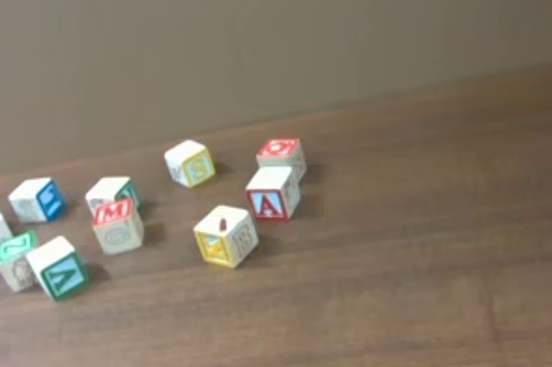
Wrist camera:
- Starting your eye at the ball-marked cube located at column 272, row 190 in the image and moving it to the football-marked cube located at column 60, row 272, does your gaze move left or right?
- left
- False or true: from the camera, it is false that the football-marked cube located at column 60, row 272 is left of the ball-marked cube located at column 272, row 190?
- false
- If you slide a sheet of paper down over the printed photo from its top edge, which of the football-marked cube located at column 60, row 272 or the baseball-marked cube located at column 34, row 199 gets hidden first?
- the baseball-marked cube
